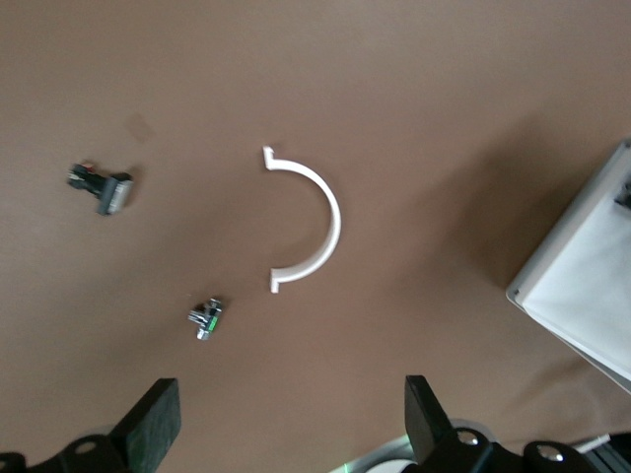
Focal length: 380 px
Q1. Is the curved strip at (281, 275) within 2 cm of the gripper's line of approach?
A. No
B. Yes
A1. A

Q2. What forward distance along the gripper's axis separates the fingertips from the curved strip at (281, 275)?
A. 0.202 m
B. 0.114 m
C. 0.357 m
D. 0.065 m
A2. C

